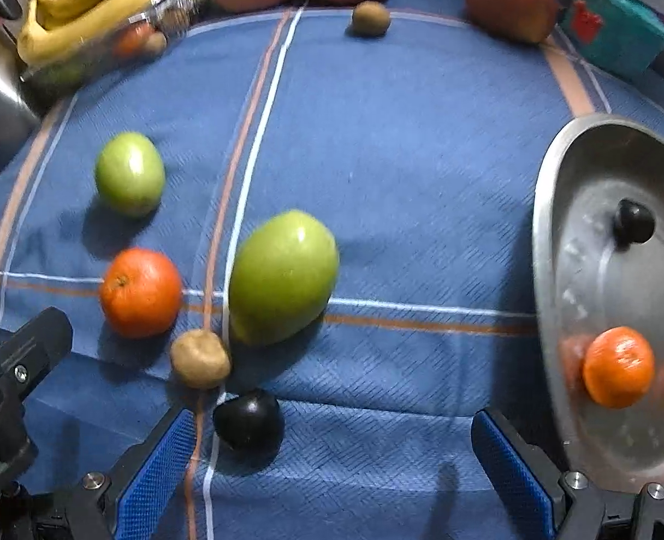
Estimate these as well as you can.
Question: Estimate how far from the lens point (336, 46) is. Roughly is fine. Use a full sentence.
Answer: In this image, the depth of point (336, 46) is roughly 19 centimetres.

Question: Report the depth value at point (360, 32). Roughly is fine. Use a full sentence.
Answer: From where the picture was taken, point (360, 32) is about 19 centimetres away.

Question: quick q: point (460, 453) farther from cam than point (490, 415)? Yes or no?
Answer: Yes

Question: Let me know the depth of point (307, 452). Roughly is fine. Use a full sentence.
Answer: The camera is separated from point (307, 452) by 12 centimetres.

